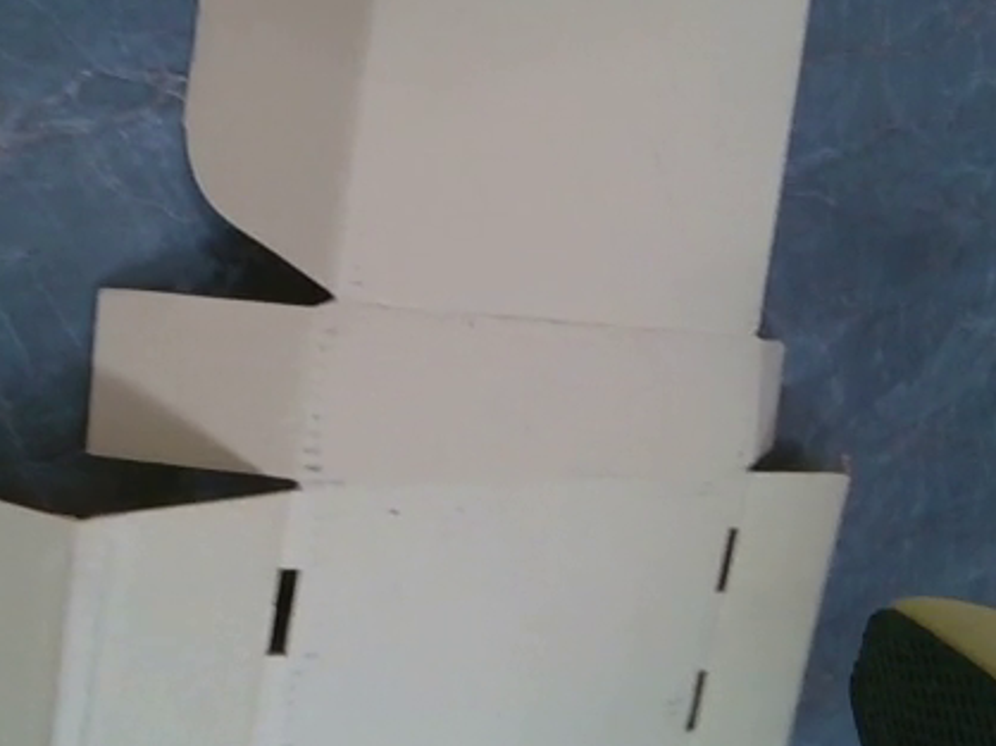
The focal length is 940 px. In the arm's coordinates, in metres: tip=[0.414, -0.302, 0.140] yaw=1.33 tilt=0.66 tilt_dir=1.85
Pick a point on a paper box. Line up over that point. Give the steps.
Paper box: pixel (525, 77)
Going straight down, the gripper lands at: (78, 394)
Gap right in the image ≈ 0.097 m
Gap up in the image ≈ 0.066 m
Image right, in the arm's axes = (cos(yaw), sin(yaw)) = (cos(1.33), sin(1.33)) = (0.238, 0.971)
Image up, in the arm's axes = (-sin(yaw), cos(yaw)) = (-0.971, 0.238)
Move = gap right × image right + gap up × image up = 0.097 × (0.238, 0.971) + 0.066 × (-0.971, 0.238) = (-0.041, 0.110) m
Goal = tip + move = (0.414, -0.302) + (-0.041, 0.110) = (0.373, -0.192) m
Length of the move = √((-0.041)² + 0.110²) = 0.117 m
Lined up already (within 0.02 m)? 0.117 ≥ 0.02, so no
